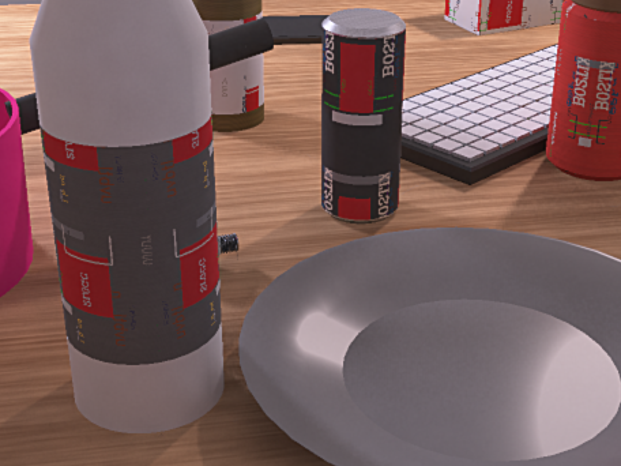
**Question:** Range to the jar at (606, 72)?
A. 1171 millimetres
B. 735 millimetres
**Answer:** B

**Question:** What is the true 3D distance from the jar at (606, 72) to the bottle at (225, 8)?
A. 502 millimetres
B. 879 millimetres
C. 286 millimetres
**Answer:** C

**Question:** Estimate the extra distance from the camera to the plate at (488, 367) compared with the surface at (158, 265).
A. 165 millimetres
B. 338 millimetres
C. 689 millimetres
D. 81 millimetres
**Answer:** D

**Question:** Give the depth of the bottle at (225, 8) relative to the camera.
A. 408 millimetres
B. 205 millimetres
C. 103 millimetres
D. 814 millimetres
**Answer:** D

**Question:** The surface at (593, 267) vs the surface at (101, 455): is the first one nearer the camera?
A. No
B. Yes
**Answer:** A

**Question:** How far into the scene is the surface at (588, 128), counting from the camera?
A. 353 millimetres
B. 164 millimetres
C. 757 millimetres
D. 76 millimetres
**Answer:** C

